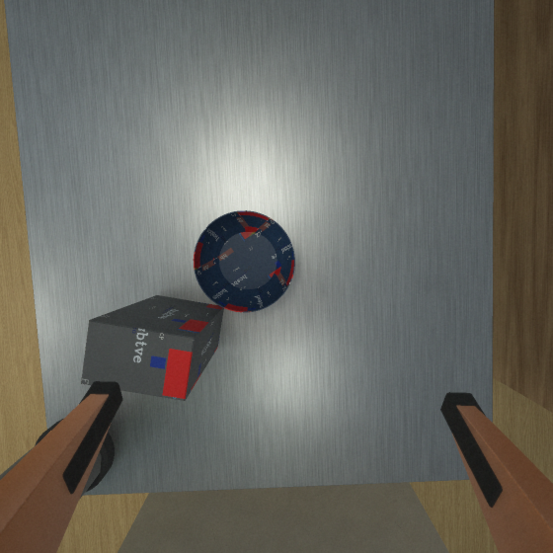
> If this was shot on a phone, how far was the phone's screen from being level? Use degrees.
4
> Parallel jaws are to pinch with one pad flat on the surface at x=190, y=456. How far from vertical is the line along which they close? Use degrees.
0
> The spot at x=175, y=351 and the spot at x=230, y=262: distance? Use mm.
159
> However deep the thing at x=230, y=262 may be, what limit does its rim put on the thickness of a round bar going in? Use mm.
105
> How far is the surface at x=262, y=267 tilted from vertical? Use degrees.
90
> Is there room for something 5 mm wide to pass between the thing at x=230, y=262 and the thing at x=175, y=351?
Yes
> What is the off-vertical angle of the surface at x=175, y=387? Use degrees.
90
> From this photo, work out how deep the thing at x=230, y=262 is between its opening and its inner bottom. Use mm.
45
